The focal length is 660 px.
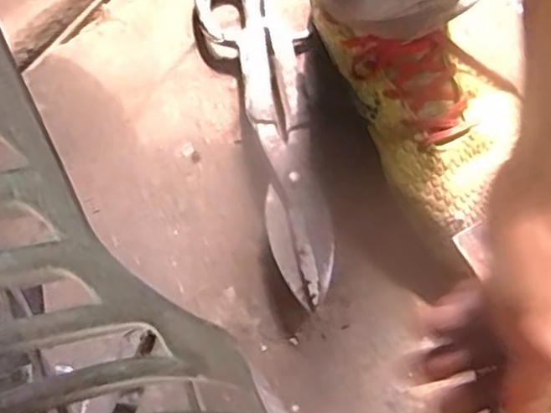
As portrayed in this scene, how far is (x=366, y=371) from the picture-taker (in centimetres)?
42.6

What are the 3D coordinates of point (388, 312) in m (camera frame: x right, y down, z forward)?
(0.076, 0.070, 0.435)

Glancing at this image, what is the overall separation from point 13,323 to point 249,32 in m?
0.33

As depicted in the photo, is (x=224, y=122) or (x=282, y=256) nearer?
(x=282, y=256)

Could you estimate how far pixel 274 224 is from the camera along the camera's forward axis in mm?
452

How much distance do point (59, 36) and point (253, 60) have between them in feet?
0.56

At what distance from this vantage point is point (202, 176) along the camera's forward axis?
499 mm

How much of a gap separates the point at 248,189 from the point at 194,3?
17.5cm

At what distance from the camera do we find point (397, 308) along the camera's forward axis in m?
0.43

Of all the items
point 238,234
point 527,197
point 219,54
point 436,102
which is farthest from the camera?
point 219,54

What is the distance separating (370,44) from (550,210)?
8.34 inches

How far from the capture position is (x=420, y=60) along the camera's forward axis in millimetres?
429

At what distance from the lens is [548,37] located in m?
0.25

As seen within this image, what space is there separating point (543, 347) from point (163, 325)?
0.15 metres

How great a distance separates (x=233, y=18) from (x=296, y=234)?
0.672 feet

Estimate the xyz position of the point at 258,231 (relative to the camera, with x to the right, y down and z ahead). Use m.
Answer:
(-0.010, 0.018, 0.472)

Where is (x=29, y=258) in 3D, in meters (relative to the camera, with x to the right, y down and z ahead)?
(-0.088, 0.019, 0.262)

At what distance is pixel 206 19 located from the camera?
1.767ft

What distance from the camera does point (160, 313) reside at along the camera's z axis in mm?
266

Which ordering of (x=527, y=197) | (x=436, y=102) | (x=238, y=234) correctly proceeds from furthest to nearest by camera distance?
(x=238, y=234), (x=436, y=102), (x=527, y=197)

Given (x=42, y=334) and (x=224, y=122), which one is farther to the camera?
(x=224, y=122)

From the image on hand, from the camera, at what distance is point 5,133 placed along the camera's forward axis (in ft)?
0.78
